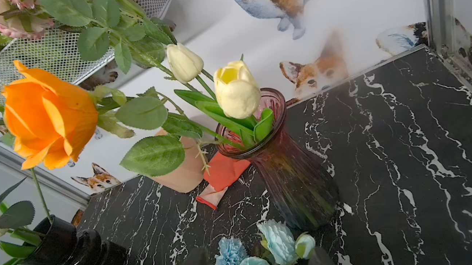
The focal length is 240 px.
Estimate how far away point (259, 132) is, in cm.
26.1
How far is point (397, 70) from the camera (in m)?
0.50
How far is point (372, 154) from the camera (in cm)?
42.1
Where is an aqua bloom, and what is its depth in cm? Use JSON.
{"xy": [276, 231], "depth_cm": 35.7}
